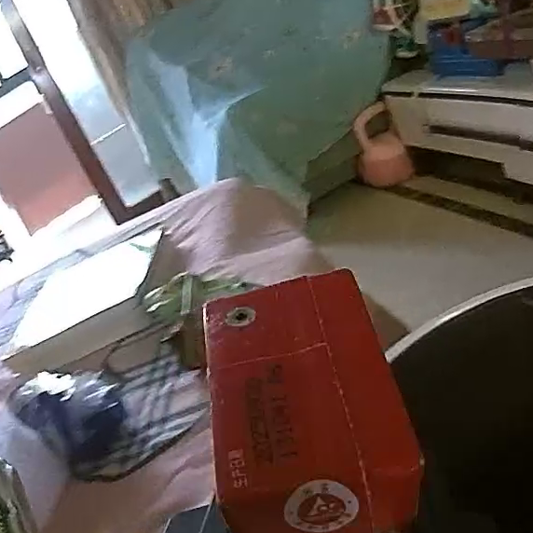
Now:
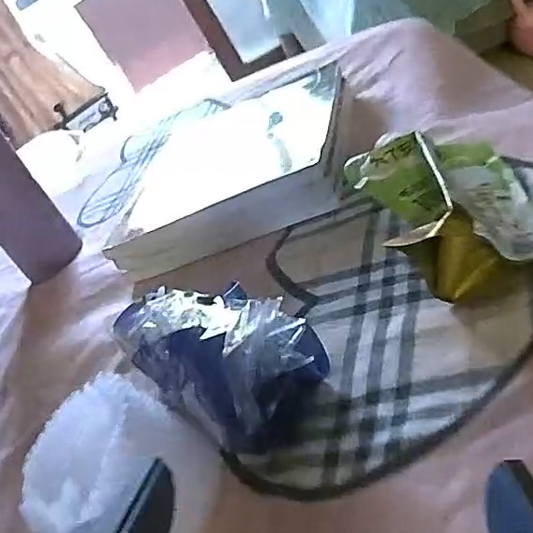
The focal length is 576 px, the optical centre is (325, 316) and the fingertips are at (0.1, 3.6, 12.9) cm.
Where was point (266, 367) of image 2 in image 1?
[89, 408]
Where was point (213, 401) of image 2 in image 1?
[61, 430]
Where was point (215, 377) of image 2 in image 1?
[62, 416]
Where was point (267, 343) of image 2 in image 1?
[90, 393]
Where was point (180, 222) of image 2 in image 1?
[52, 338]
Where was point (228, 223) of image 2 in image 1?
[82, 338]
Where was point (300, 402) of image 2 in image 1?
[111, 433]
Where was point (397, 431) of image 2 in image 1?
[157, 439]
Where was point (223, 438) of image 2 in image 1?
[66, 453]
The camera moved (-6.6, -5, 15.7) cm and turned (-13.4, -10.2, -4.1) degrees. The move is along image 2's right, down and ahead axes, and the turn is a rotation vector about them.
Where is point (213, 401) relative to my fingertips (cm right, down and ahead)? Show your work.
Same point in image 1: (61, 430)
Lens distortion: too large to triangulate
Estimated depth ~ 19.4 cm
Right of the camera = (x - centre x) * depth / focal length = (213 - 325) * 19.4 / 576 = -3.8 cm
Down from the camera = (y - centre y) * depth / focal length = (401 - 316) * 19.4 / 576 = 2.9 cm
From the fingertips = (right, down, depth) - fingertips = (-3.8, 2.9, 19.4) - (0.1, 3.6, 12.9) = (-3.9, -0.7, 6.5) cm
If I closed now, would that point be between the fingertips? no
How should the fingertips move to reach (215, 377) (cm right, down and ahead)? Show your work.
Same point in image 1: (62, 416)
Lens distortion: too large to triangulate
Estimated depth ~ 19.3 cm
Right of the camera = (x - centre x) * depth / focal length = (215 - 325) * 19.3 / 576 = -3.7 cm
Down from the camera = (y - centre y) * depth / focal length = (377 - 316) * 19.3 / 576 = 2.0 cm
From the fingertips = (right, down, depth) - fingertips = (-3.7, 2.0, 19.3) - (0.1, 3.6, 12.9) = (-3.8, -1.6, 6.4) cm
If I closed now, would that point be between the fingertips? no
